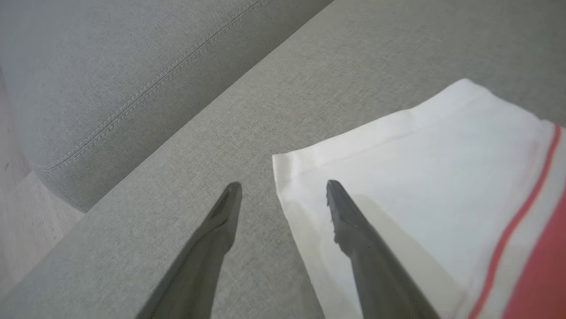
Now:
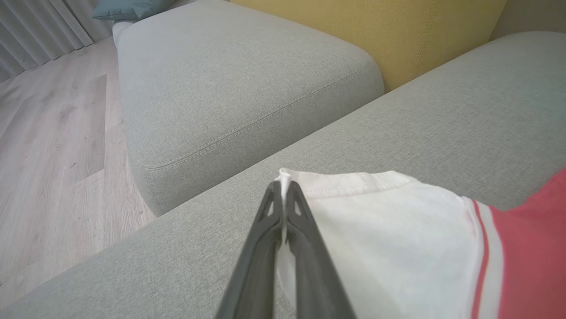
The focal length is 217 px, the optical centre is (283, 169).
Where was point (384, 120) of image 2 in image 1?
[327, 41]
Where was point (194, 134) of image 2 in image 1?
[85, 111]
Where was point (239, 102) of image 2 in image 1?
[135, 50]
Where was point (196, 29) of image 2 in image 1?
out of view
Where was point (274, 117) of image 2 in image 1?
[190, 63]
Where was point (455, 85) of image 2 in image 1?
out of view
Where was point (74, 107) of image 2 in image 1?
out of view
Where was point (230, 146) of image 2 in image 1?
[140, 117]
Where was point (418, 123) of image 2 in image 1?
[373, 39]
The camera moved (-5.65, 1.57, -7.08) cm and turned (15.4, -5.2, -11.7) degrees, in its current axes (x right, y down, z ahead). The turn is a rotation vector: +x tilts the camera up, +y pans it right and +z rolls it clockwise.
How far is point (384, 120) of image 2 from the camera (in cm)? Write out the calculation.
Match in image 1: (327, 41)
Lens distortion: small
Corrected for the turn = (327, 41) rotated by (-15.4, 5.2, 11.7) degrees = (360, 120)
Shift in x = 360 - 384 = -24 px
Pixels from centre = 360 - 283 = 77 px
Depth = (focal length * move right - pixels from centre * move ahead) / shift = (217 * (-5.65) - 77 * (-7.08)) / (-24) = (-1226.05 - (-545.16)) / (-24) = -680.89 / (-24) = 28.4 cm
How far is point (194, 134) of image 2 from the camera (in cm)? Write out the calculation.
Match in image 1: (85, 111)
Lens distortion: too large to triangulate
Depth ≈ 36.1 cm
